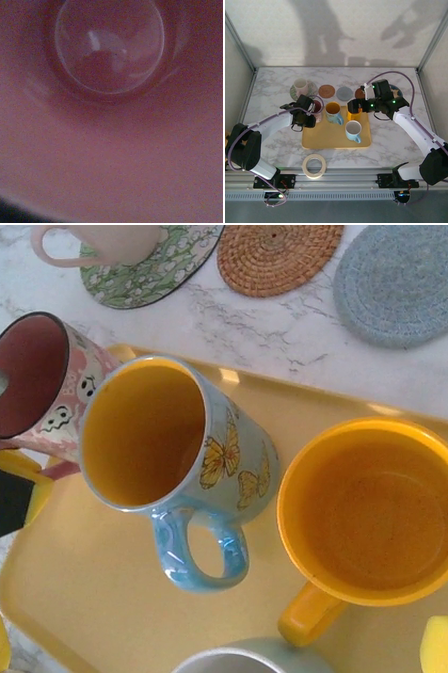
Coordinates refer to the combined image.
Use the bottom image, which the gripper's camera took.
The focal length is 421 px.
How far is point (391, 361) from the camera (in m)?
0.285
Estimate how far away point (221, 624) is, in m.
0.295
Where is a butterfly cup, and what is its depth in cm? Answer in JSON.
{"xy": [159, 439], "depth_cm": 29.6}
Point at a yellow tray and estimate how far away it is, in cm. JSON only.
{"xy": [138, 619], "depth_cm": 32.6}
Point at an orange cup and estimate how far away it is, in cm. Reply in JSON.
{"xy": [379, 513], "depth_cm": 25.9}
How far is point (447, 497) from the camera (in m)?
0.229
